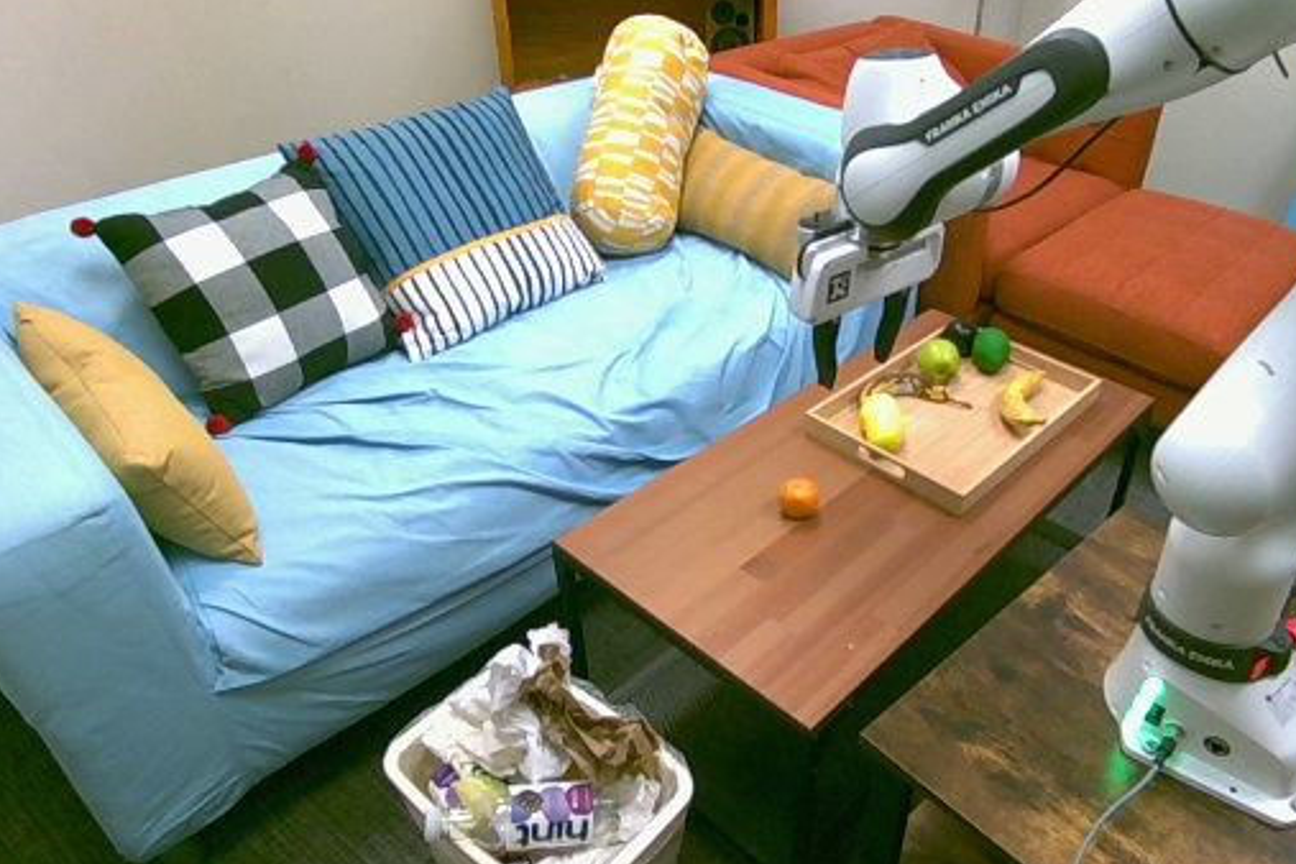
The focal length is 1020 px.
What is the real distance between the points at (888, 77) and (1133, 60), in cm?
25.3
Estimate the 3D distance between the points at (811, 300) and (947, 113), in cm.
25.7
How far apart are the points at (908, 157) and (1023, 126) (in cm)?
10.1
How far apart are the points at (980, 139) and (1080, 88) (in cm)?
8.5
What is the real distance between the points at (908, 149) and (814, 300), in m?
0.214
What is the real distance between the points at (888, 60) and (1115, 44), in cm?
24.7
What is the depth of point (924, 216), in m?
0.857
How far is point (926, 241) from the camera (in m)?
1.093
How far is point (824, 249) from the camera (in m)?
1.002
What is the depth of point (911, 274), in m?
1.101
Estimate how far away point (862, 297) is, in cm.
106.1
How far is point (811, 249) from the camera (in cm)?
99.4
